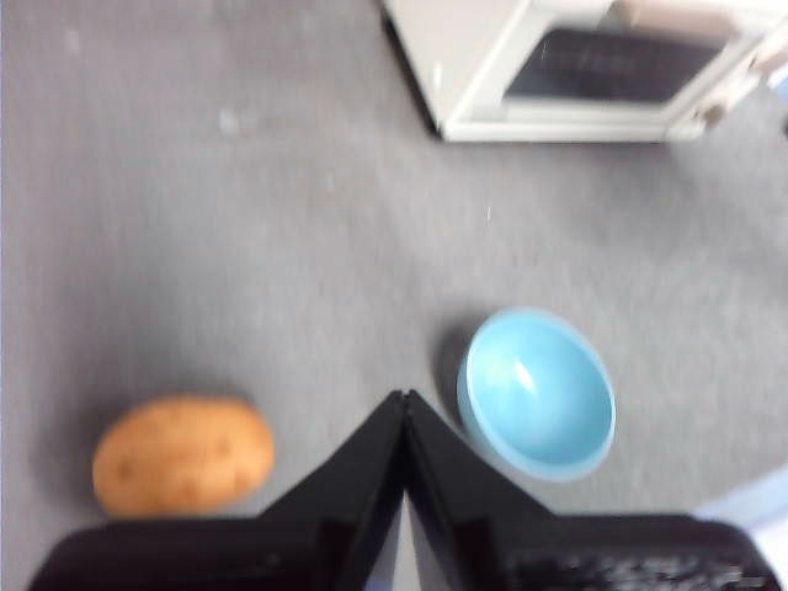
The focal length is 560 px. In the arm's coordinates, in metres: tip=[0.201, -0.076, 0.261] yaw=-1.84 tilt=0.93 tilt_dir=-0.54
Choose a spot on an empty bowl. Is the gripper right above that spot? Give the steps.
Empty bowl: at (538, 392)
Where the gripper would land: (257, 553)
Gap right in the image ≈ 0.205 m
Gap up in the image ≈ 0.122 m
Image right, in the arm's axes = (cos(yaw), sin(yaw)) = (cos(-1.84), sin(-1.84)) = (-0.266, -0.964)
Image up, in the arm's axes = (-sin(yaw), cos(yaw)) = (0.964, -0.266)
Move = gap right * image right + gap up * image up = 0.205 * (-0.266, -0.964) + 0.122 * (0.964, -0.266) = (0.063, -0.230) m
Goal = tip + move = (0.201, -0.076) + (0.063, -0.230) = (0.264, -0.306) m
Length of the move = sqrt(0.063^2 + (-0.230)^2) = 0.238 m
Lined up (within 0.02 m)? 0.238 >= 0.02, so no
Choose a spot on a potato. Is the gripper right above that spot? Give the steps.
Potato: at (182, 454)
Where the gripper would land: (257, 553)
Gap right in the image ≈ -0.050 m
Gap up in the image ≈ 0.040 m
Image right, in the arm's axes = (cos(yaw), sin(yaw)) = (cos(-1.84), sin(-1.84)) = (-0.266, -0.964)
Image up, in the arm's axes = (-sin(yaw), cos(yaw)) = (0.964, -0.266)
Move = gap right * image right + gap up * image up = -0.050 * (-0.266, -0.964) + 0.040 * (0.964, -0.266) = (0.052, 0.038) m
Goal = tip + move = (0.201, -0.076) + (0.052, 0.038) = (0.253, -0.038) m
Length of the move = sqrt(0.052^2 + 0.038^2) = 0.064 m
Lined up (within 0.02 m)? 0.064 >= 0.02, so no
